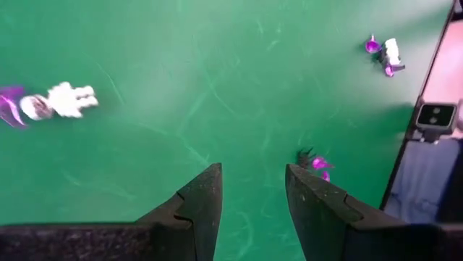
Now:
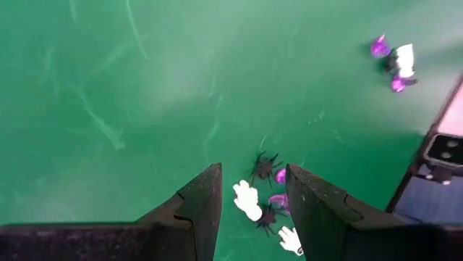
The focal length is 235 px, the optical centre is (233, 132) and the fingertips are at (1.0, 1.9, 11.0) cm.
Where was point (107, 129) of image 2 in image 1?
[199, 157]
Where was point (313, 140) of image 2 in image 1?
[334, 130]
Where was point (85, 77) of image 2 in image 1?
[181, 124]
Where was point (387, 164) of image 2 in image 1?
[388, 136]
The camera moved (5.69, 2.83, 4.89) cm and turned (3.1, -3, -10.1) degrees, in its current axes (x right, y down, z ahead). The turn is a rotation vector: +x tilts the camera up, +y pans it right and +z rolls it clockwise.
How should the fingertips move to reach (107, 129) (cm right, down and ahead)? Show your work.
In image 1: (199, 157)
Lens distortion: small
Corrected for the turn = (199, 157) rotated by (-3.1, 3, 10.1) degrees = (206, 164)
Disparity in x = 206 - 107 = 99 px
Pixels from centre = 206 - 233 = -27 px
Depth = (focal length * move right - pixels from centre * move ahead) / disparity = (235 * 5.69 - (-27) * 4.89) / 99 = (1337.15 - (-132.03)) / 99 = 1469.18 / 99 = 14.8 cm
Right of the camera = (x - centre x) * depth / focal length = (107 - 233) * 14.8 / 235 = -7.9 cm
Down from the camera = (y - centre y) * depth / focal length = (129 - 132) * 14.8 / 235 = -0.2 cm
Offset = (right, down, depth) - fingertips = (-7.9, -0.2, 14.8) - (1.0, 1.9, 11.0) = (-8.9, -2.1, 3.8) cm
Is that point where the fingertips would close? no
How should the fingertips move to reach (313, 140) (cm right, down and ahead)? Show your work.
In image 1: (334, 130)
Lens distortion: small
Corrected for the turn = (334, 130) rotated by (-3.1, 3, 10.1) degrees = (347, 162)
Disparity in x = 347 - 313 = 34 px
Pixels from centre = 347 - 233 = 114 px
Depth = (focal length * move right - pixels from centre * move ahead) / disparity = (235 * 5.69 - 114 * 4.89) / 34 = (1337.15 - 557.46) / 34 = 779.69 / 34 = 22.9 cm
Right of the camera = (x - centre x) * depth / focal length = (313 - 233) * 22.9 / 235 = 7.8 cm
Down from the camera = (y - centre y) * depth / focal length = (140 - 132) * 22.9 / 235 = 0.8 cm
Offset = (right, down, depth) - fingertips = (7.8, 0.8, 22.9) - (1.0, 1.9, 11.0) = (6.8, -1.1, 11.9) cm
Is that point where the fingertips would close? no
